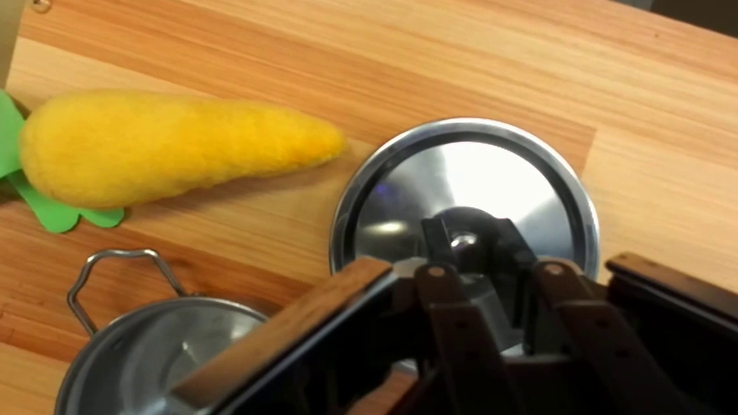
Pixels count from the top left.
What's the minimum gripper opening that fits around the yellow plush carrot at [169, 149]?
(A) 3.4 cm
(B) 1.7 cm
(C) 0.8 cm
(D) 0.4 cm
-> A
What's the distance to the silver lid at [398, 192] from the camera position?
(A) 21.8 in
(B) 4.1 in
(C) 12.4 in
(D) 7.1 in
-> D
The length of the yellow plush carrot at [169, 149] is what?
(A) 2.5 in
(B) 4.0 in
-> B
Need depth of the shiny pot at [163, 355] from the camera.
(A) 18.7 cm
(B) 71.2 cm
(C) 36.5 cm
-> A
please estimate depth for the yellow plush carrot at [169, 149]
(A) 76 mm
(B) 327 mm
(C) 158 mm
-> C
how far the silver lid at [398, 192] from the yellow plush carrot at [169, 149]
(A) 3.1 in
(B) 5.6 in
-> A
